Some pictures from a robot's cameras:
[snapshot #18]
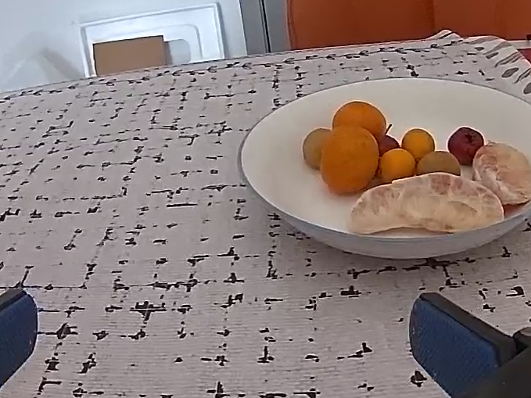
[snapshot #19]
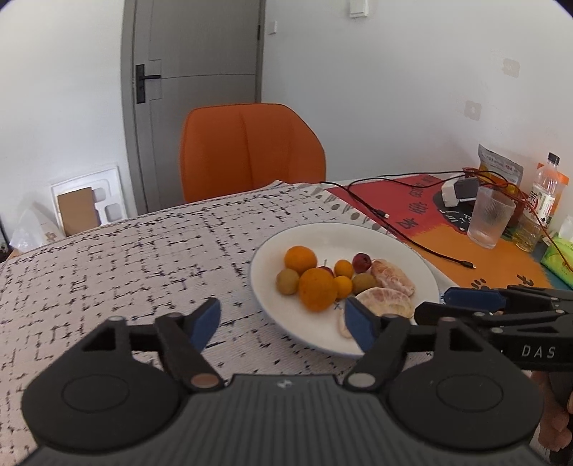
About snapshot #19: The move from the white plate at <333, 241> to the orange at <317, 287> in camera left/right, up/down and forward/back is 32 millimeters left, 43 millimeters down and 89 millimeters back.
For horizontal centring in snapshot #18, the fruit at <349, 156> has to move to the left.
